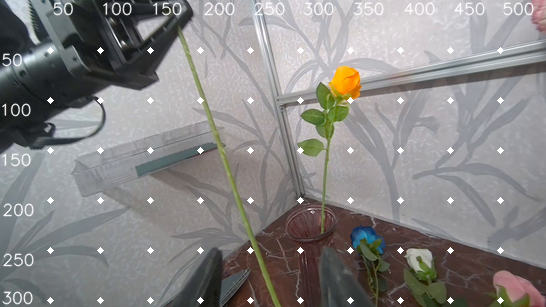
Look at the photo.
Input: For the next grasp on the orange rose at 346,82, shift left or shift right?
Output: right
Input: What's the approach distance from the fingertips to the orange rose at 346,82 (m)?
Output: 0.37
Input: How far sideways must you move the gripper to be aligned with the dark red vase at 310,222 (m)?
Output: right: 0.08
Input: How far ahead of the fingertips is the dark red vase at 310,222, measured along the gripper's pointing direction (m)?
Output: 0.24
